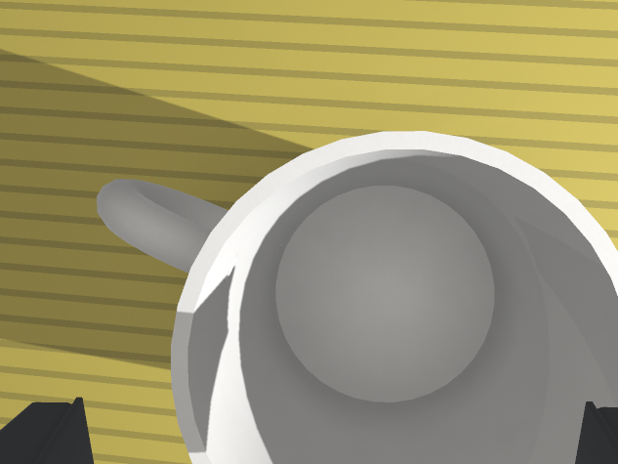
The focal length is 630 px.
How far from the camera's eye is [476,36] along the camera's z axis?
209 mm

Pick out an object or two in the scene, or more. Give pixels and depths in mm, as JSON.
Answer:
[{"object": "mug", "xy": [385, 308], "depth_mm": 210}]

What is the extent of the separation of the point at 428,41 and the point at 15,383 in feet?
0.620

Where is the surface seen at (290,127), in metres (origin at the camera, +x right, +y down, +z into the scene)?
(-0.006, -0.036, 0.216)

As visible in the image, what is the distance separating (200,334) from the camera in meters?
0.115

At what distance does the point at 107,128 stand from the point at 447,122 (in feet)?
0.388

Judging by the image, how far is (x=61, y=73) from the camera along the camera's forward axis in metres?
0.222

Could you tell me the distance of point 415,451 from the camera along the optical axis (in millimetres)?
163

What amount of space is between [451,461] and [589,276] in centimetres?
6.4

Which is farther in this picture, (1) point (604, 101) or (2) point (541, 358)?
(1) point (604, 101)

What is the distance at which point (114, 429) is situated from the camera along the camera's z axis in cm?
22.3

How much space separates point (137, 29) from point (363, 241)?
10.9cm

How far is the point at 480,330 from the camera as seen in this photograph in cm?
20.7

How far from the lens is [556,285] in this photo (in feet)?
0.441

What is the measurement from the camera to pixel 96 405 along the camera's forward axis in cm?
22.3

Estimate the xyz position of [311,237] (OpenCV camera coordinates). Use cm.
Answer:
(0.1, 0.2, 21.2)

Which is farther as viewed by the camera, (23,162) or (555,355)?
(23,162)

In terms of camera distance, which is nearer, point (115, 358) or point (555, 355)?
point (555, 355)
